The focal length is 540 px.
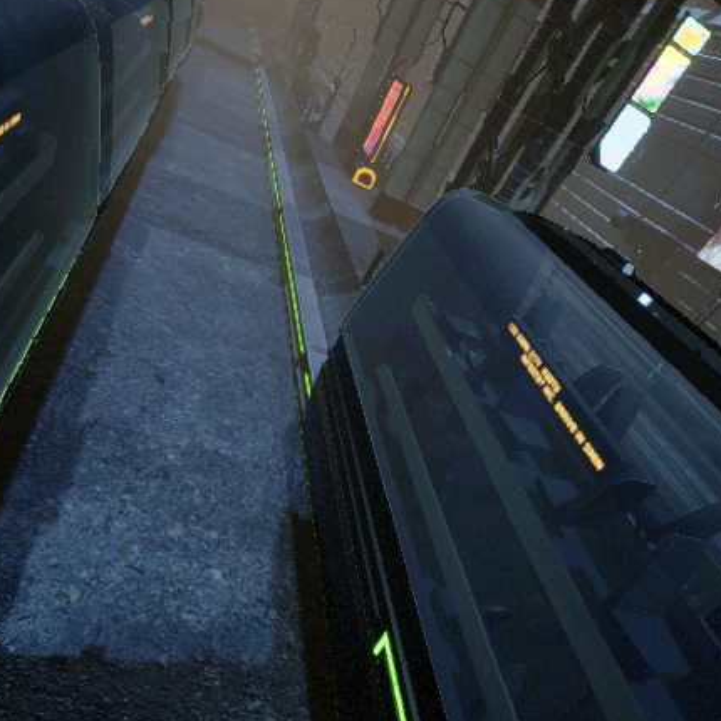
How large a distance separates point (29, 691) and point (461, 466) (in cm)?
618

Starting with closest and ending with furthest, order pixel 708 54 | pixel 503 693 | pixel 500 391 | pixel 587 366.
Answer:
pixel 503 693 < pixel 500 391 < pixel 587 366 < pixel 708 54

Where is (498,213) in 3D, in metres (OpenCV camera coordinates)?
(1.97, -2.09, 7.78)

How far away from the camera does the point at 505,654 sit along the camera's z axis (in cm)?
583

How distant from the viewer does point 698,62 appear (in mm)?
26008

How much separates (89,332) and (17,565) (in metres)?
5.29

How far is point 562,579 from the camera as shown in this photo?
3.87m

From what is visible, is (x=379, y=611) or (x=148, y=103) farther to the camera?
(x=148, y=103)

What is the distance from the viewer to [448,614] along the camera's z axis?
5.44 m

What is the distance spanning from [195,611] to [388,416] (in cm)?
380

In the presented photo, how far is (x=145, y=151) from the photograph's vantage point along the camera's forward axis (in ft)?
65.8

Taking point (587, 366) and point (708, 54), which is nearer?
point (587, 366)

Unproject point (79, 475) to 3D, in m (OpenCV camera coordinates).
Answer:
(-4.30, 1.76, 8.09)

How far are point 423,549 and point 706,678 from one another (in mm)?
2744

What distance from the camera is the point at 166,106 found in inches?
1027

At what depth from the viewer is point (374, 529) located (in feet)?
19.7

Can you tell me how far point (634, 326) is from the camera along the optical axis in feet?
16.2

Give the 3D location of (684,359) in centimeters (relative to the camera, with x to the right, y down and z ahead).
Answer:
(264, 0, 442)

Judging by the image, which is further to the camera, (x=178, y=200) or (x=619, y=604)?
(x=178, y=200)

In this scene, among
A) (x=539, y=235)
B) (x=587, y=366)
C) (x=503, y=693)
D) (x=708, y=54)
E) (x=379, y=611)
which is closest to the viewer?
(x=503, y=693)

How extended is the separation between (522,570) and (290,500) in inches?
178

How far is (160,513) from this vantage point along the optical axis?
8206 mm

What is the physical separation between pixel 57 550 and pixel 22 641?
48.4 inches
